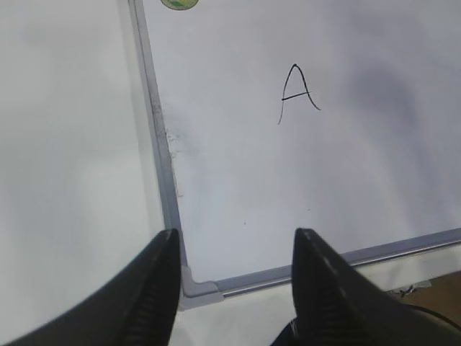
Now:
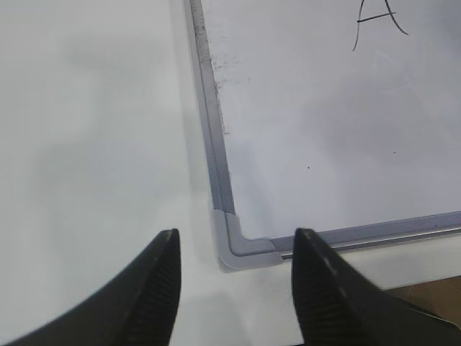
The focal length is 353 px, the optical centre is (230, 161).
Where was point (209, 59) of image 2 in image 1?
[165, 133]
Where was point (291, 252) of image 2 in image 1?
[230, 292]
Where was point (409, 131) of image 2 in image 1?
[319, 189]
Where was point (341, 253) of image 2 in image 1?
[268, 289]
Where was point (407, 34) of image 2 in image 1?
[320, 110]
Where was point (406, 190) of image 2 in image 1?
hidden
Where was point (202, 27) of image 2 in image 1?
[158, 106]
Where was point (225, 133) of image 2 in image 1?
[178, 196]
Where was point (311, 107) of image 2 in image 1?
[246, 172]
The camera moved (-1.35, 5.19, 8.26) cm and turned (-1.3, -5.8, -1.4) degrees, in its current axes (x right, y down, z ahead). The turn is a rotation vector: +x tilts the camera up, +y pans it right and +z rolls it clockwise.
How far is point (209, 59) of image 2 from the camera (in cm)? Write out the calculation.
Match in image 1: (165, 133)
Lens distortion: small
With the camera's turn undone = (165, 133) rotated by (1.3, 5.8, 1.4) degrees = (202, 124)
Shift in y = 124 - 59 = 65 px
Pixels from centre = 124 - 161 = -37 px
Depth = (focal length * move down - pixels from centre * move ahead) / shift = (353 * 5.19 - (-37) * 8.26) / 65 = (1832.07 - (-305.62)) / 65 = 2137.69 / 65 = 32.9 cm
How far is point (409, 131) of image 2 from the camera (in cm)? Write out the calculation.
Match in image 1: (319, 189)
Lens distortion: small
With the camera's turn undone = (319, 189) rotated by (1.3, 5.8, 1.4) degrees = (357, 184)
Shift in y = 184 - 131 = 53 px
Pixels from centre = 184 - 161 = 23 px
Depth = (focal length * move down - pixels from centre * move ahead) / shift = (353 * 5.19 - 23 * 8.26) / 53 = (1832.07 - 189.98) / 53 = 1642.09 / 53 = 31.0 cm
